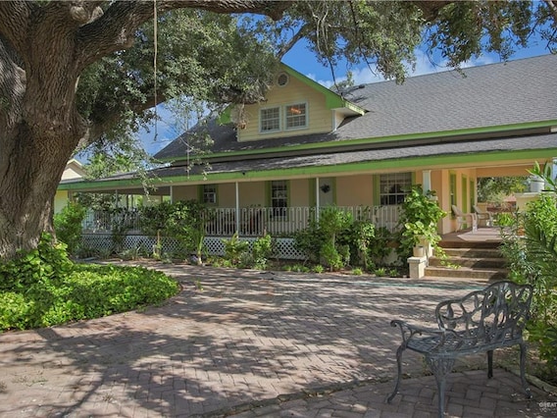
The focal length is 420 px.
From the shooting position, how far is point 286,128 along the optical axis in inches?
646

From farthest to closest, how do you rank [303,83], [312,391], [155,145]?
[303,83]
[155,145]
[312,391]

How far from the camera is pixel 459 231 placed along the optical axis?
15.5m

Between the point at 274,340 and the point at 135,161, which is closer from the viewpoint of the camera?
the point at 274,340

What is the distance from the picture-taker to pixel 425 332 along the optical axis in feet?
11.6

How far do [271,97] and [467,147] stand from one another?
26.1 feet

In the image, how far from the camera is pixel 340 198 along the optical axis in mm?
14649

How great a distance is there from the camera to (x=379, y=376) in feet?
13.9

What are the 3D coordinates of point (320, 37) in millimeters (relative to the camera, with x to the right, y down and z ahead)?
(1333, -5468, 13452)

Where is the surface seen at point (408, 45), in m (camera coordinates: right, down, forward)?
(3.81, -4.79, 12.33)

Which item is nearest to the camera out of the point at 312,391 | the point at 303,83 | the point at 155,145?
the point at 312,391

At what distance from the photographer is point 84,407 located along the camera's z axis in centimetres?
367

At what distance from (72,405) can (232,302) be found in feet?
14.0

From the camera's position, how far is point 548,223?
19.0ft

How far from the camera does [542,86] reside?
13.5m

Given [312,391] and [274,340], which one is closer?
[312,391]

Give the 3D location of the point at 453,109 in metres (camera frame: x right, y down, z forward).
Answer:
(5.84, -3.32, 14.01)

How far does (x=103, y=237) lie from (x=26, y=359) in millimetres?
12911

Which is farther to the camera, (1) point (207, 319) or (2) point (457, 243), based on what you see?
(2) point (457, 243)

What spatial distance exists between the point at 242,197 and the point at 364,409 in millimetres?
13528

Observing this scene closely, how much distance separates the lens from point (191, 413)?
354 centimetres

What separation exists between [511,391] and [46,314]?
20.1 feet

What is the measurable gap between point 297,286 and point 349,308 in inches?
99.5
